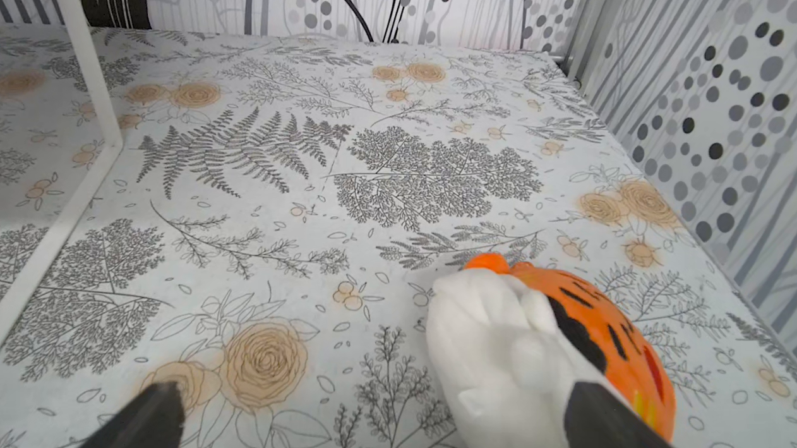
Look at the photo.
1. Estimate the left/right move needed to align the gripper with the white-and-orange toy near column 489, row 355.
right by 3.9 cm
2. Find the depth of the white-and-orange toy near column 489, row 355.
about 14.9 cm
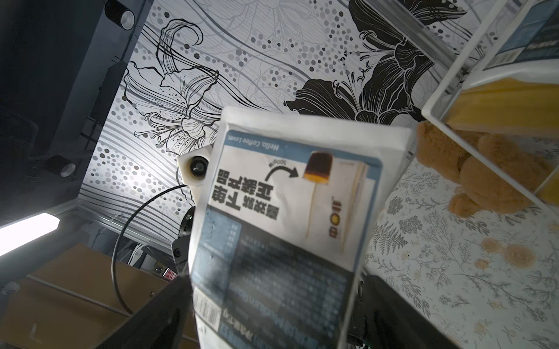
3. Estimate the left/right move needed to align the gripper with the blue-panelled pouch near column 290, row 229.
right by 0.5 cm
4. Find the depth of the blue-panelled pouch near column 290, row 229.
about 8.4 cm
